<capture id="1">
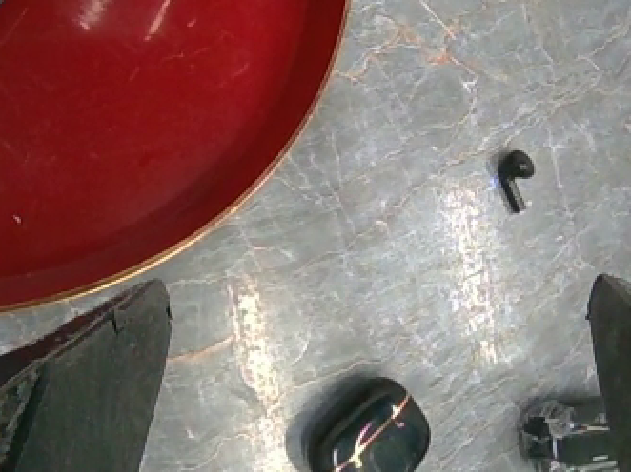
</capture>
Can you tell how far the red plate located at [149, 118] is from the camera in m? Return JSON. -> {"estimate_m": 0.299}
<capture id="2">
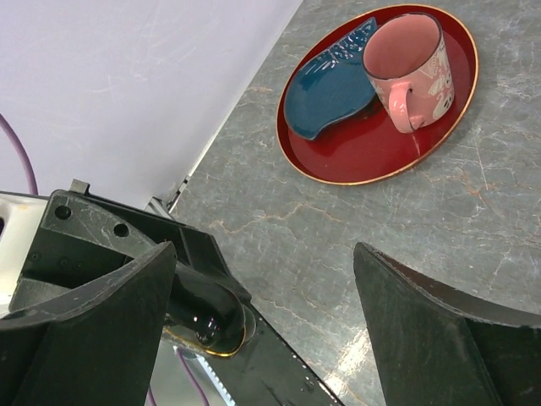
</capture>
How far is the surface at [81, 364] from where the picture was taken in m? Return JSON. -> {"estimate_m": 0.073}
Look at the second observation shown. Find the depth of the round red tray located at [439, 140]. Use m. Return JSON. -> {"estimate_m": 0.403}
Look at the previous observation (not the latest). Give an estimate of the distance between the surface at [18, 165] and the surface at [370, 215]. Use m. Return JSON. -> {"estimate_m": 0.147}
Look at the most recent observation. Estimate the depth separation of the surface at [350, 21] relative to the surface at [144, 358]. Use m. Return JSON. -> {"estimate_m": 0.437}
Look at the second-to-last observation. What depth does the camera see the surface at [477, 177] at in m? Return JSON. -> {"estimate_m": 0.365}
